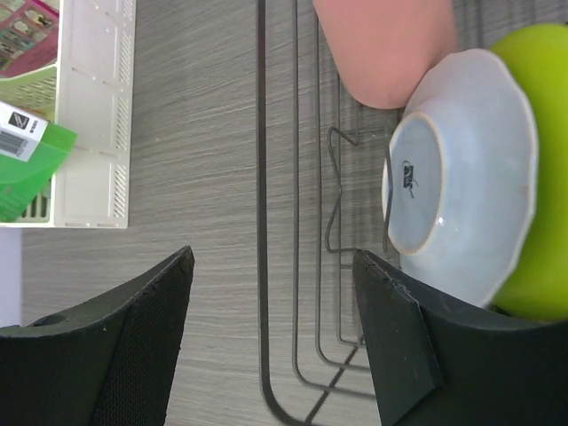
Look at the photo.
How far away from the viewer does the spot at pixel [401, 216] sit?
22 cm.
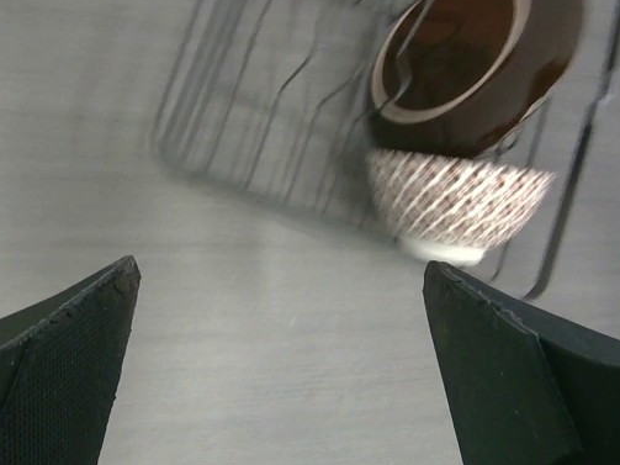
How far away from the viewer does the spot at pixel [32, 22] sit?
32 cm.
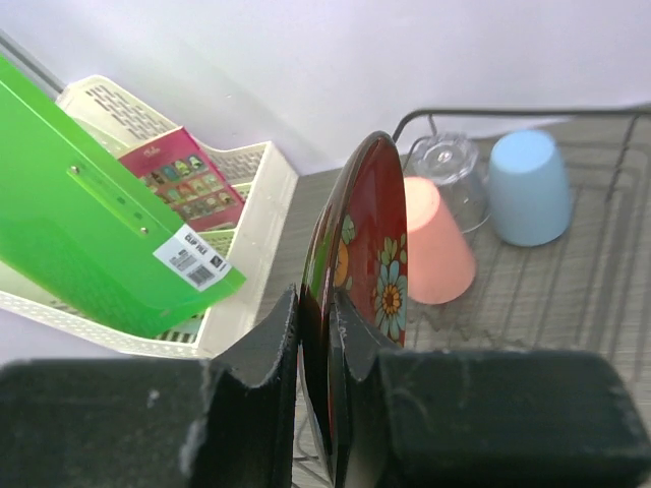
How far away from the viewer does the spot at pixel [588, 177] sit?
45 cm.
